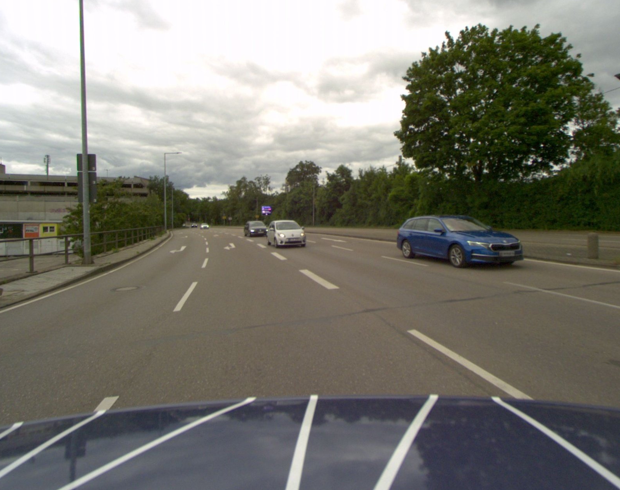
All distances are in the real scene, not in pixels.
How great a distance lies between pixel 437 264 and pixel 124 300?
8.85 m

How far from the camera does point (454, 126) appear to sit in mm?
23414

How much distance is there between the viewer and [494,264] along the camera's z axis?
9.43 m

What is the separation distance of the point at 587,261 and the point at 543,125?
49.3 feet

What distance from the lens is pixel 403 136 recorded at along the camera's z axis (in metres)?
28.3

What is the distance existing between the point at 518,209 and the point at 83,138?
86.5 ft

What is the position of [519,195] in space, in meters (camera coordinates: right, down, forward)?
(14.71, -3.52, 24.47)

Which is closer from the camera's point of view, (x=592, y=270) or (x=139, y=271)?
(x=592, y=270)

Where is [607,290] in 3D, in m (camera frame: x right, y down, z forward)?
(5.90, 0.89, 7.01)

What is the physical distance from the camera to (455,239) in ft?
32.5

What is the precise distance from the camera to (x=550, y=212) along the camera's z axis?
74.4 feet

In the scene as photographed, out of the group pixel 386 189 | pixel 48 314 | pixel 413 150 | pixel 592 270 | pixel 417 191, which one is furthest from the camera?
pixel 386 189

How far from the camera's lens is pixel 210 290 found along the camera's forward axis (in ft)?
28.5

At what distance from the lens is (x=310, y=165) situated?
233ft

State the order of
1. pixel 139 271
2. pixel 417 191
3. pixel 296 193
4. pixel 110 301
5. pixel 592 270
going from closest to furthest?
pixel 110 301, pixel 592 270, pixel 139 271, pixel 417 191, pixel 296 193

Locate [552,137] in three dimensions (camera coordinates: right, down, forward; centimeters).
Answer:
(1507, -666, 2127)

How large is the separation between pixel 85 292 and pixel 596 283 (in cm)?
1197

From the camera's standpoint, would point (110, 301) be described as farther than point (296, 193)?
No

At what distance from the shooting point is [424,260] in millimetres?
12330

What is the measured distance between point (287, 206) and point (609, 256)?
63.8 meters

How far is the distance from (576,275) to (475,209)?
2255cm

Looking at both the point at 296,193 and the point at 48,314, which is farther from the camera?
the point at 296,193

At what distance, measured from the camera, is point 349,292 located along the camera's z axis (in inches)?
300
